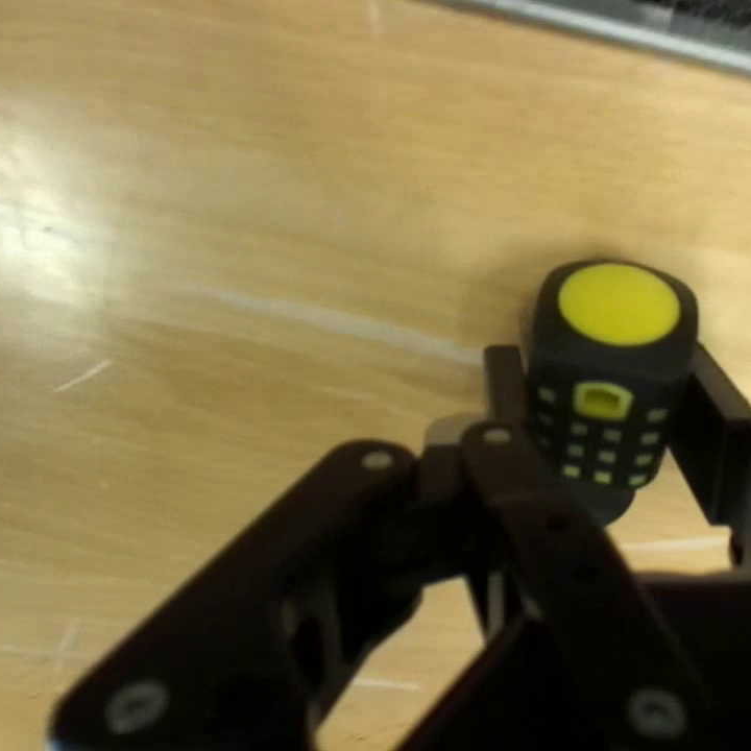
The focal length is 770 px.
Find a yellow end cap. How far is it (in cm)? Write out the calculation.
Location: (619, 304)
Edges: (559, 304), (679, 304)
Size in pixels = 679 - 559 = 120 px
True size ~ 2.3 cm
Depth = focal length * true size / size in pixels = 770 * 2.3 / 120 = 14.8 cm
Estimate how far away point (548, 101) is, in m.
0.14
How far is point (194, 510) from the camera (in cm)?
19.9
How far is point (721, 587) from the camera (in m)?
0.09
